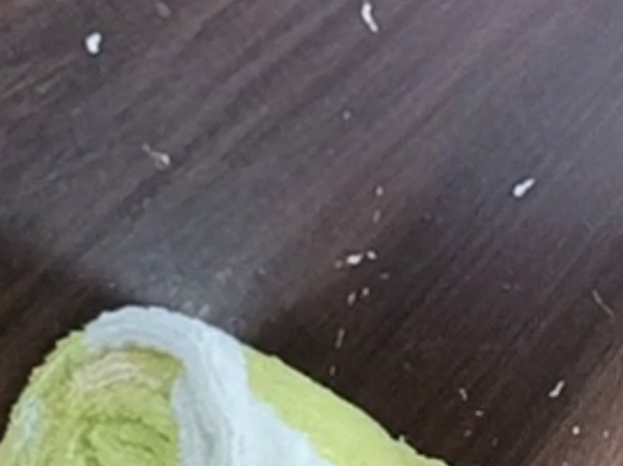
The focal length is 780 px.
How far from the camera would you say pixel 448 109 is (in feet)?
0.628

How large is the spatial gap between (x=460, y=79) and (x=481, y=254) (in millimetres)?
46

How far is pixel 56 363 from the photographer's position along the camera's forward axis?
0.130 metres

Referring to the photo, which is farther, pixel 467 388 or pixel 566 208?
pixel 566 208

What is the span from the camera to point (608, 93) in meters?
0.234

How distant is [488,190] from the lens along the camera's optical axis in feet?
0.661

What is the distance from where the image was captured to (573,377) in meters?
0.232

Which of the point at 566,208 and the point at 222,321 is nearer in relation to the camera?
the point at 222,321

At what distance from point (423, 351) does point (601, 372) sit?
0.278 ft

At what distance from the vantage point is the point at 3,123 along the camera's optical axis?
129 millimetres

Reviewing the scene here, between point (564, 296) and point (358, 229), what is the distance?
8.3 cm

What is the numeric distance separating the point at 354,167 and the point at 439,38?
0.139 feet

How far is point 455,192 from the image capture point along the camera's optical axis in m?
0.194

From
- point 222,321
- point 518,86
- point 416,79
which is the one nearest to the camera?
point 222,321

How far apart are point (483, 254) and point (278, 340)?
0.066 meters

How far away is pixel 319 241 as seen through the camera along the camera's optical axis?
17.1 centimetres

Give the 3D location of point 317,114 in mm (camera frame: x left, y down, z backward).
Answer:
(-1, -26, -168)

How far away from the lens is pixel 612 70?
235mm

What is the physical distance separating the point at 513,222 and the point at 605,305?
5.7cm

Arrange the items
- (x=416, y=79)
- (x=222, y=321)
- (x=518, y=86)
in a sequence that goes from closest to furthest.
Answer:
(x=222, y=321), (x=416, y=79), (x=518, y=86)

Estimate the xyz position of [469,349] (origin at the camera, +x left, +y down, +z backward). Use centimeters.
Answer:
(-4.2, 3.1, -20.1)

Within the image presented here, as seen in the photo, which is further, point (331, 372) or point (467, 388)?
point (467, 388)

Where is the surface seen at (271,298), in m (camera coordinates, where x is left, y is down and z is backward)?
(0.009, 0.014, -0.164)
